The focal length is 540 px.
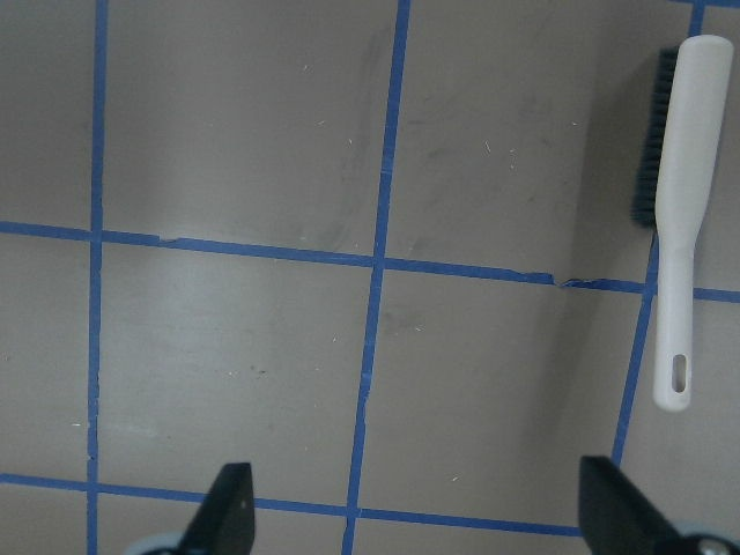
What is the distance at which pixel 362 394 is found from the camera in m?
0.485

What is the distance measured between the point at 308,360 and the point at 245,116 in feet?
0.706

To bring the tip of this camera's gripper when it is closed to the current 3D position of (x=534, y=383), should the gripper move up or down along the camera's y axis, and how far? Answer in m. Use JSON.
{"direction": "down", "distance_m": 0.036}

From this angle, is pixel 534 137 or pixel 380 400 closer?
pixel 534 137

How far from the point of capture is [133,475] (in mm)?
500

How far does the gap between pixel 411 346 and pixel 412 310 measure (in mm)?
33

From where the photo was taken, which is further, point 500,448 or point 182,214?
point 500,448

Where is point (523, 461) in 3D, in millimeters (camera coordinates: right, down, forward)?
(140, 169, 496)

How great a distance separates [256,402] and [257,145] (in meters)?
0.228

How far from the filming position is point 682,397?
38.9cm

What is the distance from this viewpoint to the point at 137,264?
0.465 metres

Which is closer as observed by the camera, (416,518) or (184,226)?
(184,226)

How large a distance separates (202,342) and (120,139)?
18.5cm

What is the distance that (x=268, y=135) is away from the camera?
0.445 meters

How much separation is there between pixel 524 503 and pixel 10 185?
0.537 m

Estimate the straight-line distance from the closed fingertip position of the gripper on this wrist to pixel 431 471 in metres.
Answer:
0.361

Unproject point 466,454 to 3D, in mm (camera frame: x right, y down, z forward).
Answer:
(87, 162, 494)

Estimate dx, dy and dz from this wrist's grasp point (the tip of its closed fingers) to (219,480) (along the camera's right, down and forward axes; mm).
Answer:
(-50, -8, -27)

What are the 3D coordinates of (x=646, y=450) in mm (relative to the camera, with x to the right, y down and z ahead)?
(254, 157, 493)

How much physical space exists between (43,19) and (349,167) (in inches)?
10.75

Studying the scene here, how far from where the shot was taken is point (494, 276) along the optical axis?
1.527ft

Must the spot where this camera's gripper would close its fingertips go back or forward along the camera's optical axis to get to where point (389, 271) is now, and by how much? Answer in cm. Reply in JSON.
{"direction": "forward", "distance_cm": 30.4}

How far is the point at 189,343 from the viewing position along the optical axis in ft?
1.566

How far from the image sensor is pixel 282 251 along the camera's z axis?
46.2cm

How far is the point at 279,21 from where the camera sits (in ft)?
1.408
